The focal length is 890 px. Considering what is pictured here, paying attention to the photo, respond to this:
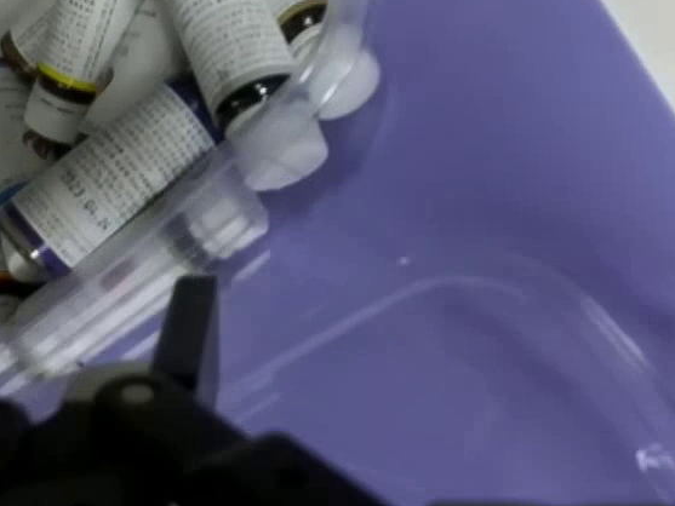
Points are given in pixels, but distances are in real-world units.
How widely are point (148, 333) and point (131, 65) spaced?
7.6 cm

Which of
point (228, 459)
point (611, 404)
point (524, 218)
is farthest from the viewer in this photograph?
point (524, 218)

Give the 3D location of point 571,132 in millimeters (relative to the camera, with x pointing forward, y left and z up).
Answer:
(208, -54, 28)

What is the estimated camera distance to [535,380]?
19.6cm

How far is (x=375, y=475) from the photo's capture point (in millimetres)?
207

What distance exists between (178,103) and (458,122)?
0.072m

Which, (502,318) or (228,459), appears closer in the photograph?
(228,459)

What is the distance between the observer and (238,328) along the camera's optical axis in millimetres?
237

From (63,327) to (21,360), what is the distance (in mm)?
19

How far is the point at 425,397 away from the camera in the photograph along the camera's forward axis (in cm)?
20.7

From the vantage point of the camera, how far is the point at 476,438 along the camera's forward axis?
199 mm

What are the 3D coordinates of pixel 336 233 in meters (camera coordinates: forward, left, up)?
(0.230, 0.000, 0.005)

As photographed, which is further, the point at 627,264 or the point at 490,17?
the point at 490,17

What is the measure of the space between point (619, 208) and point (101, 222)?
0.129 meters

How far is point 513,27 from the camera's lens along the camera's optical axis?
8.80 inches

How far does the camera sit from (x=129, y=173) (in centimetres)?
22.9

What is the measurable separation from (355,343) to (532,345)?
0.043 meters

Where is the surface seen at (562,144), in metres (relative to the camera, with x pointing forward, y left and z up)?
(0.208, -0.052, 0.025)

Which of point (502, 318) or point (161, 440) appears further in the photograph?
point (502, 318)

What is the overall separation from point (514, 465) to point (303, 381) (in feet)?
0.184

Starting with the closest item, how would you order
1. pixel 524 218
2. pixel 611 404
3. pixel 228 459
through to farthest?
pixel 228 459, pixel 611 404, pixel 524 218

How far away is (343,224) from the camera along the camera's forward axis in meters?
0.230

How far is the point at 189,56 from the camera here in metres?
0.221
